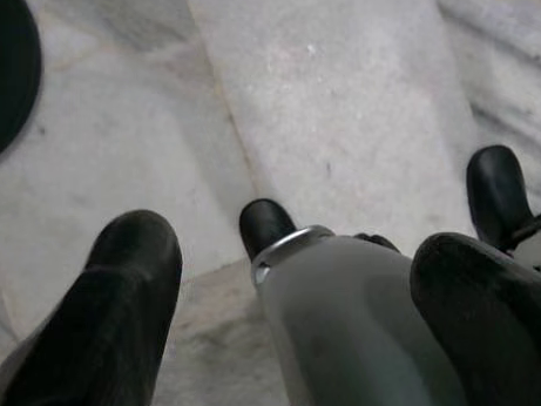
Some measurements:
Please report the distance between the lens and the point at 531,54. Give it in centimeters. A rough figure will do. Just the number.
60
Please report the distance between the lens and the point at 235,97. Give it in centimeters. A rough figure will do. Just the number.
60
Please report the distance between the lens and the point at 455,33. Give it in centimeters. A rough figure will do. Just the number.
60
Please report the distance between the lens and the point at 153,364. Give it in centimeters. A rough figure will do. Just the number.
8
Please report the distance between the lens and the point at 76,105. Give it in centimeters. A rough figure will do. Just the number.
60
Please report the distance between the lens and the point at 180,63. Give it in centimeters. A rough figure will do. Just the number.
60
